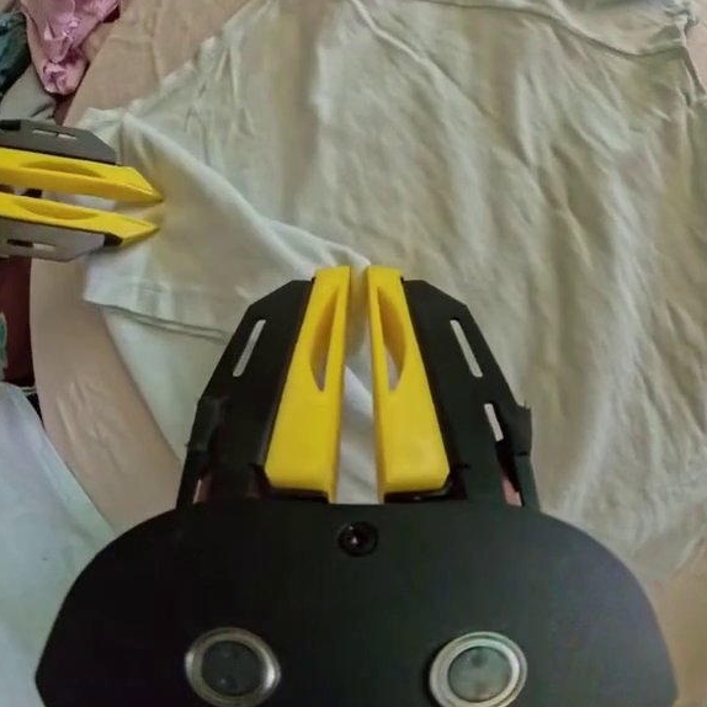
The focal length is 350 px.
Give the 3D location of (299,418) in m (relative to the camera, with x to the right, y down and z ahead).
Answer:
(-0.011, 0.014, 0.074)

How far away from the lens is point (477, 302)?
159 mm

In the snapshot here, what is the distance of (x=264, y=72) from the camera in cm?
16.8

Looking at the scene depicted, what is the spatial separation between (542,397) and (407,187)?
0.411 feet

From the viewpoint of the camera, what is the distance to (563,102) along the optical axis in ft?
0.46

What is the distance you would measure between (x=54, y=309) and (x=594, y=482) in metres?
0.40

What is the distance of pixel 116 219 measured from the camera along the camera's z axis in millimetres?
169

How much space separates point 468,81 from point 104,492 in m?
0.39

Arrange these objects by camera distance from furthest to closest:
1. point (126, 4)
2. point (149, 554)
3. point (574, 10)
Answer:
point (126, 4) → point (574, 10) → point (149, 554)

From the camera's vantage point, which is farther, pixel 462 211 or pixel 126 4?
pixel 126 4

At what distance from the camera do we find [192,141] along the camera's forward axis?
18.2cm

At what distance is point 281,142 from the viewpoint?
17.0 cm

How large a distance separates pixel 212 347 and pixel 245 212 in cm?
7.9

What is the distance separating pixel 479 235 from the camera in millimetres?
156

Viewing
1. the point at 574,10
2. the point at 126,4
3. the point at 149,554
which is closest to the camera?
the point at 149,554

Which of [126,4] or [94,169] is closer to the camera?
[94,169]

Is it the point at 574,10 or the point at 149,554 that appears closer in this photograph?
the point at 149,554

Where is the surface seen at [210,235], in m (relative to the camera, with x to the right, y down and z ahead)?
(-0.083, -0.065, 0.181)

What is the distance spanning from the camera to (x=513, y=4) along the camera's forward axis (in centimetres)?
13.4

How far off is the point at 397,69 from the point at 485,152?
0.07 m

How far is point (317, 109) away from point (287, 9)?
10.1 centimetres

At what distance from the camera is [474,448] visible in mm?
68

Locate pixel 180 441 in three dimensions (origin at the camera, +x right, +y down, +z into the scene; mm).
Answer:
(-107, 59, 202)
